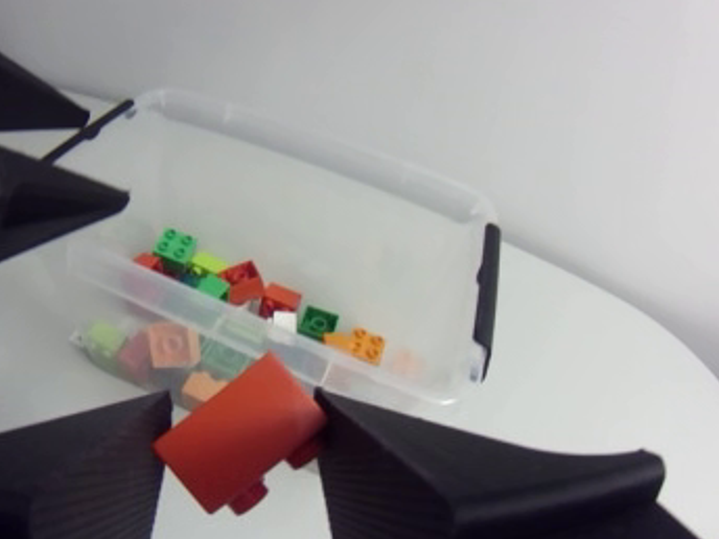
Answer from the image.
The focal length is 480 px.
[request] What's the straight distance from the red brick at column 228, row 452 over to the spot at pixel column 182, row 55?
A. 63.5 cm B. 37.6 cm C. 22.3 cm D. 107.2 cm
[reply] A
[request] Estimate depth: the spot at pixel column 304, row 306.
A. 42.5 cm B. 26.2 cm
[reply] A
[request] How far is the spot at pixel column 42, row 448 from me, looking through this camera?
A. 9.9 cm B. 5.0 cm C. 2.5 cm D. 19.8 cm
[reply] B
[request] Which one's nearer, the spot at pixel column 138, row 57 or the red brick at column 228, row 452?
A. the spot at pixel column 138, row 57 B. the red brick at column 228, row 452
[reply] B
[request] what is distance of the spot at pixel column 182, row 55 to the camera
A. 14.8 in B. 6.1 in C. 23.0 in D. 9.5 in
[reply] C
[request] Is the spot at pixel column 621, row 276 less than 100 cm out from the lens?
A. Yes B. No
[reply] A
